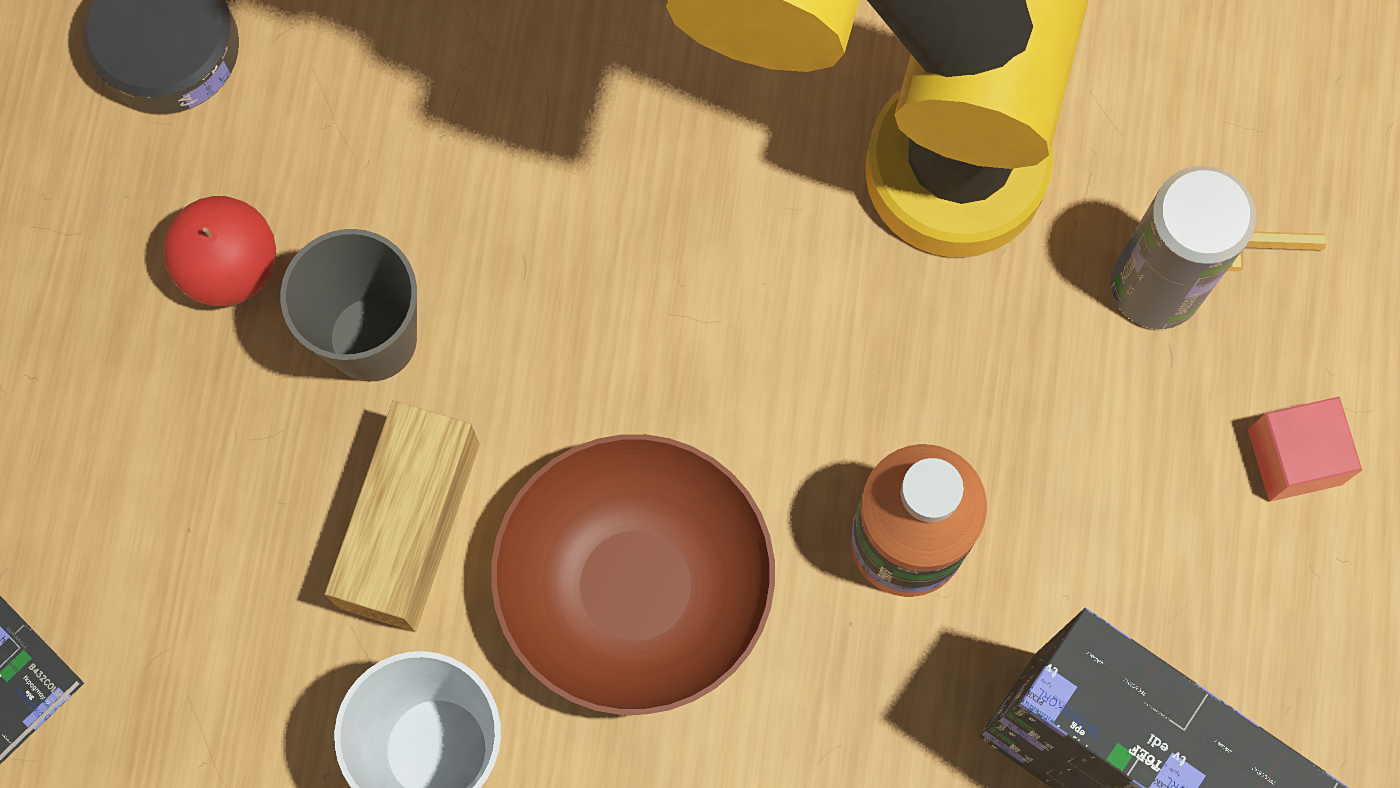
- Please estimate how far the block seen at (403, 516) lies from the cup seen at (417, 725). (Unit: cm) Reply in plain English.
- They're about 12 cm apart.
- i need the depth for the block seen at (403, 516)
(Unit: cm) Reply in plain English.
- Roughly 121 cm.
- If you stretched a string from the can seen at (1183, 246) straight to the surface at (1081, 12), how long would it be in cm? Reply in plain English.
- Just about 13 cm.
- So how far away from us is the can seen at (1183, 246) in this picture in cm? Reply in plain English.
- 116 cm.
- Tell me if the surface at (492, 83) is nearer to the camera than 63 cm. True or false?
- false
